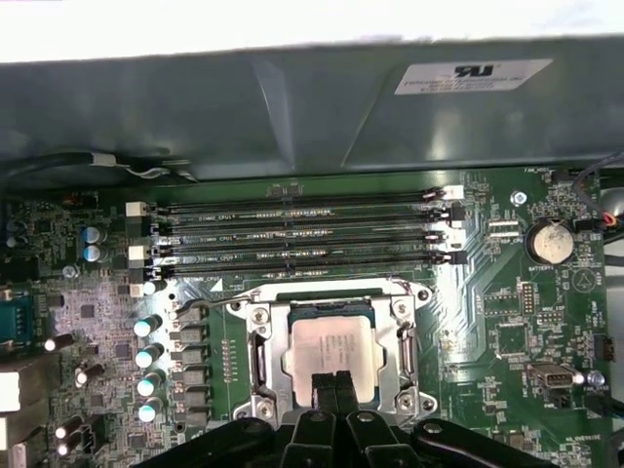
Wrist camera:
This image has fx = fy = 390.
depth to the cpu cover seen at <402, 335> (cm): 19.0
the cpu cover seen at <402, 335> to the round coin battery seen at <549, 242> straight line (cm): 8.7
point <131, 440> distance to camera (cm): 19.3
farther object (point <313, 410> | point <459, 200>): point <459, 200>
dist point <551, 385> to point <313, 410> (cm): 13.5
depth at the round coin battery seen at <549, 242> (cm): 19.1
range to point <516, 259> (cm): 19.7
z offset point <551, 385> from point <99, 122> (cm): 7.9
